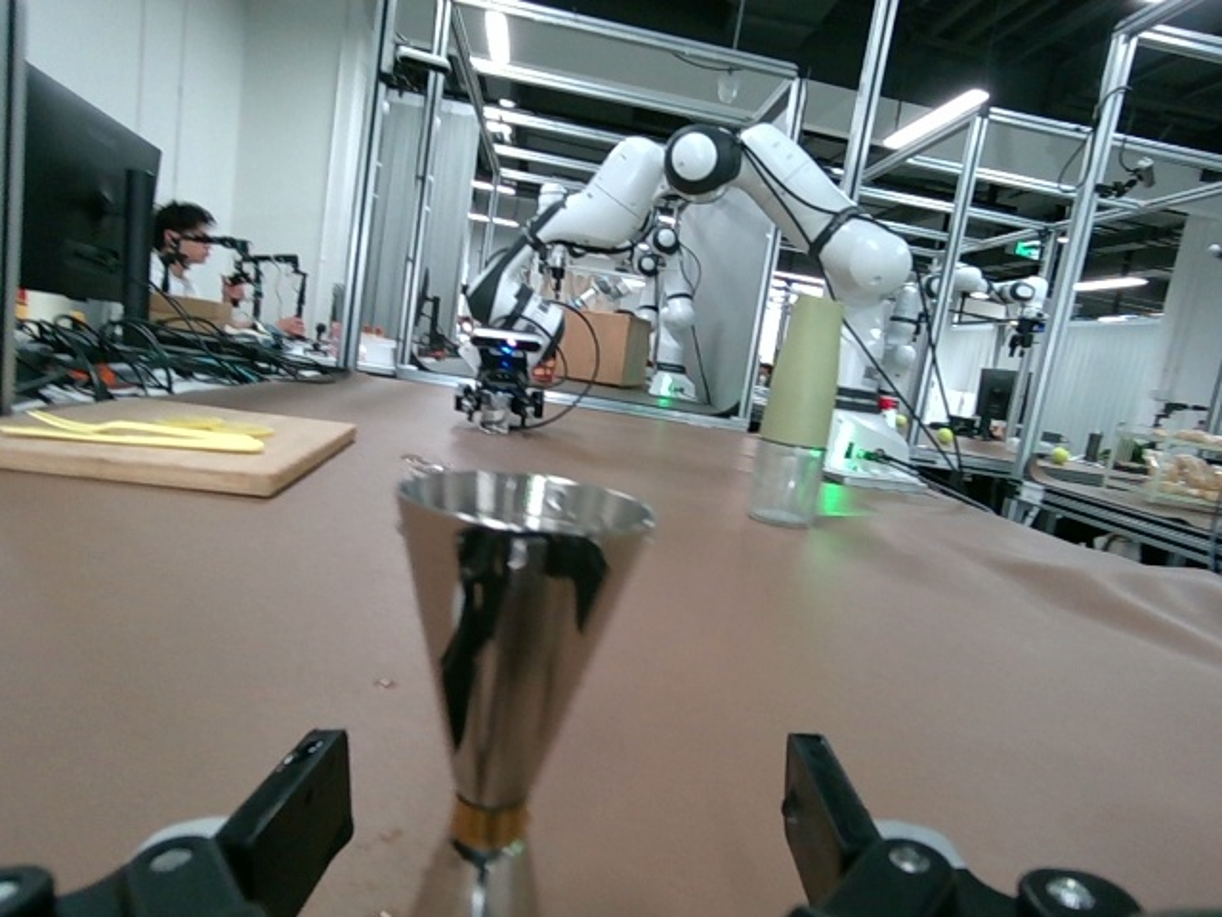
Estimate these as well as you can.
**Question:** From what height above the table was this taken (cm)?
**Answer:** 14.3 cm

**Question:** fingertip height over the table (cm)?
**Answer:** 5.7 cm

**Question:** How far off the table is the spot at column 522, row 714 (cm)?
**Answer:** 8.2 cm

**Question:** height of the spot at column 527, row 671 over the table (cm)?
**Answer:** 9.1 cm

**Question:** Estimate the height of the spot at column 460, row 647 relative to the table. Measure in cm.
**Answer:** 9.4 cm

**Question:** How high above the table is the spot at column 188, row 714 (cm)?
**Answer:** 0.0 cm

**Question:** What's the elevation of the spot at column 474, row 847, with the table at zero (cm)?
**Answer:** 4.7 cm

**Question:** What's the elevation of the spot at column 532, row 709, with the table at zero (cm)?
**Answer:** 8.3 cm

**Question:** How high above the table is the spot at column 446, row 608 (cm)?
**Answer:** 10.0 cm

